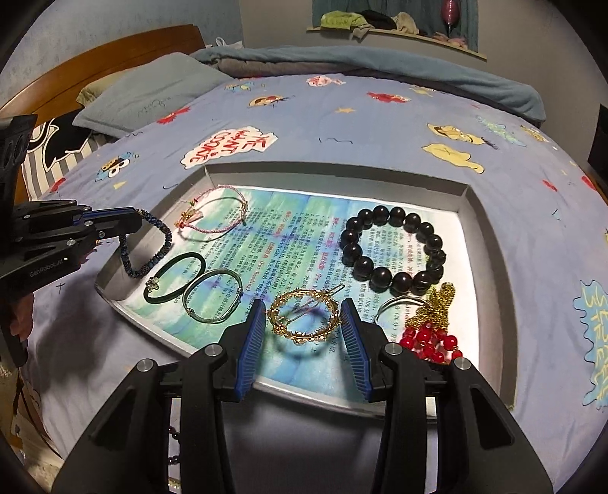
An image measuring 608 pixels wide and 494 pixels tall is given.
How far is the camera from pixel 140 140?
460mm

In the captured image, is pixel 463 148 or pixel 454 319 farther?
pixel 463 148

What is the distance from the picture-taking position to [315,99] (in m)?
0.520

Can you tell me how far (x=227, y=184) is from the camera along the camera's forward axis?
26.2 centimetres

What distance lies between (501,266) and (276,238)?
17.7 centimetres

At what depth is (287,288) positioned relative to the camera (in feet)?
0.534

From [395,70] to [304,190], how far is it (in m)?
0.943

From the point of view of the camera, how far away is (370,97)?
530 mm

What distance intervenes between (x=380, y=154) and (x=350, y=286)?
0.212 m

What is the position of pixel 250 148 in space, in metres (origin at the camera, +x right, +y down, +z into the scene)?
(-0.079, -0.157, 0.335)

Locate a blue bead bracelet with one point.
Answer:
(146, 243)

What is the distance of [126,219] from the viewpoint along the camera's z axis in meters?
0.147

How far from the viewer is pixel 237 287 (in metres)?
0.167

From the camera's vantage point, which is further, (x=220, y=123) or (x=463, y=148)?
(x=220, y=123)

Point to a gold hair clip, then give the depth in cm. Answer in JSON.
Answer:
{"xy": [303, 316], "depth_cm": 14.6}

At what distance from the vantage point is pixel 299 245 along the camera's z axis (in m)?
0.190

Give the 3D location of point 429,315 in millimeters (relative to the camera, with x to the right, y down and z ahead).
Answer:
(83, 42, 130)

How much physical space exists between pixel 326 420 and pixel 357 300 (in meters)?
0.079

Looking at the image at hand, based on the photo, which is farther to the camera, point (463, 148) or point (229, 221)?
point (463, 148)
